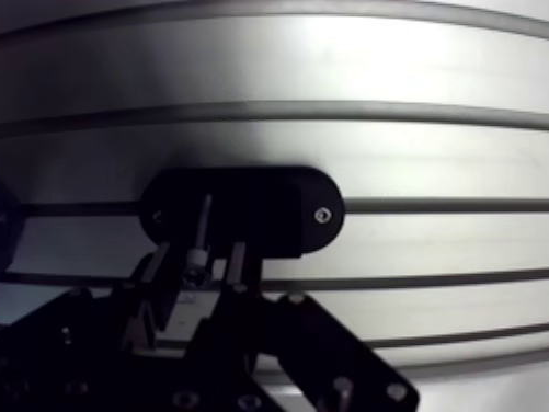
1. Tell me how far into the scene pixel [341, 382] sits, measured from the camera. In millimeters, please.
93 millimeters or so.
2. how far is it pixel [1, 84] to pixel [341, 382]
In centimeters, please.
Roughly 21.6 centimeters in a straight line.
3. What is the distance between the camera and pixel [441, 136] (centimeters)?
Depth: 19.5 centimeters.
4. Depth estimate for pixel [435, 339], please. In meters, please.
I'd say 0.258 meters.
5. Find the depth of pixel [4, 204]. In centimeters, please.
Close to 20.9 centimeters.
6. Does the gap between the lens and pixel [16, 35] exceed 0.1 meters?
Yes
